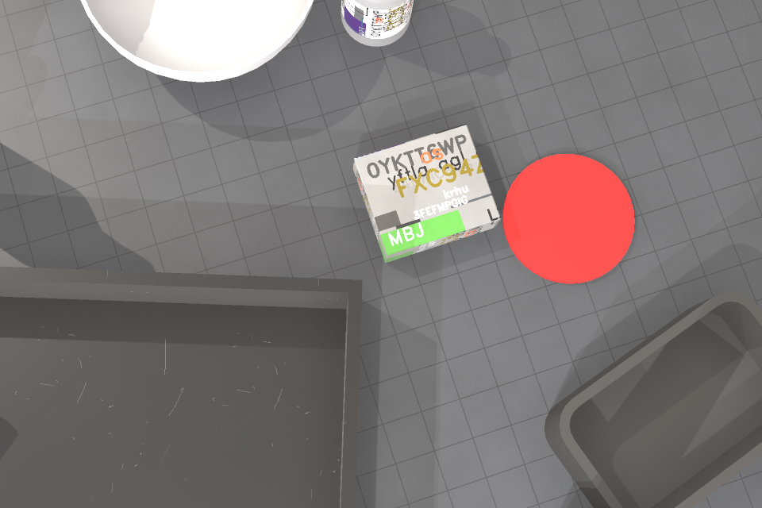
[request] What is the depth value of the box at pixel x=425, y=193 in centimeters? A rough figure will do. Tell me briefly.
[reply] Depth: 79 centimeters.
[request] What is the distance between the camera and the spot at x=382, y=402 in centimeters? A rough figure will do. Tell me briefly.
[reply] Roughly 79 centimeters.
[request] Depth to the coaster at pixel x=568, y=218, please. I need it in centimeters. A rough figure will do. Answer in a sentence.
[reply] It's 82 centimeters away.
[request] Along the viewing direction, how far away is the spot at x=236, y=321 in centimeters? A rough figure will do. Answer in a sentence.
[reply] That's 79 centimeters.
[request] How long would a straight line from the coaster at pixel x=568, y=218 to the box at pixel x=425, y=193 be in centimeters? A rough figure will do. Tell me briefly.
[reply] Estimated: 11 centimeters.
[request] What is the distance between the camera and the spot at x=752, y=109 in centimeters? A rough figure will do. Answer in a sentence.
[reply] It's 84 centimeters away.
